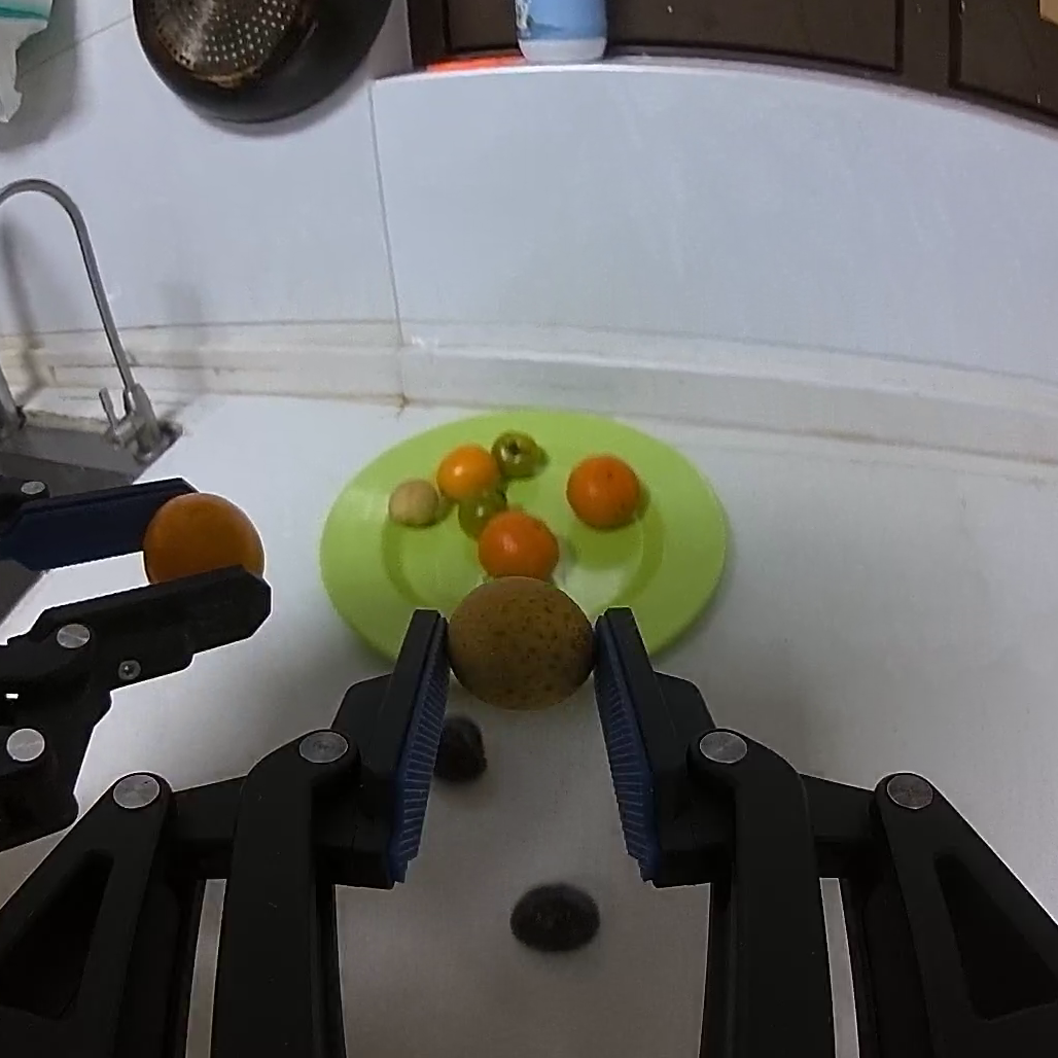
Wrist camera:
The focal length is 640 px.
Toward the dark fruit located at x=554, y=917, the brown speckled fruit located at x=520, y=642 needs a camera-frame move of 0.4 in to the right, 4.7 in down and 2.5 in forward.
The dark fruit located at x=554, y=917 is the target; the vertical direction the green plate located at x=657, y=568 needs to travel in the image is down.
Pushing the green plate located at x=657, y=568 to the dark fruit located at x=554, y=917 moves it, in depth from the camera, closer
